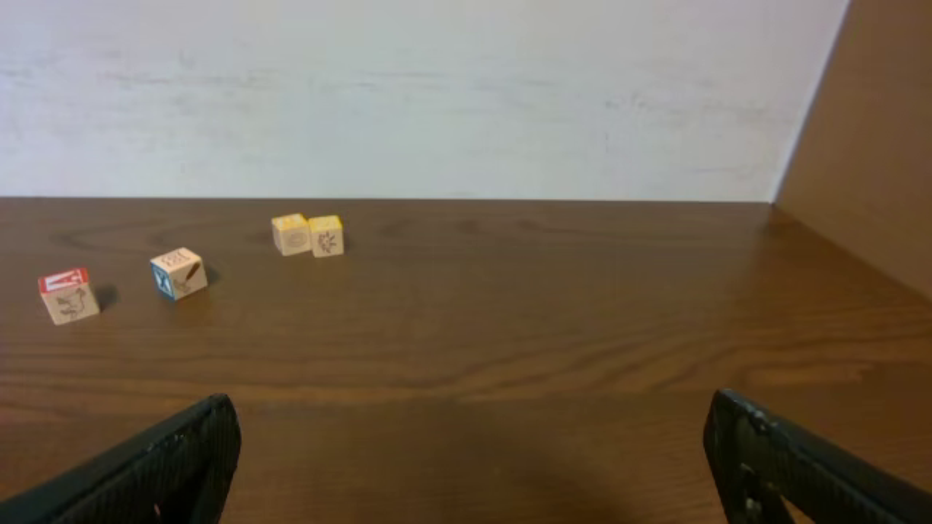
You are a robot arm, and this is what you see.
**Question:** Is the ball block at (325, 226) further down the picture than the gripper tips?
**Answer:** No.

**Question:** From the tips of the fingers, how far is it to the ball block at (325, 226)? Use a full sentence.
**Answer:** The distance separating the ball block at (325, 226) from the fingertips is 40 cm.

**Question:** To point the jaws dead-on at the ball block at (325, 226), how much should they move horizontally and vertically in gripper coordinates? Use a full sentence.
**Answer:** To line the gripper up with the ball block at (325, 226) in its own frame, it should move 14 cm left and 9 cm down.

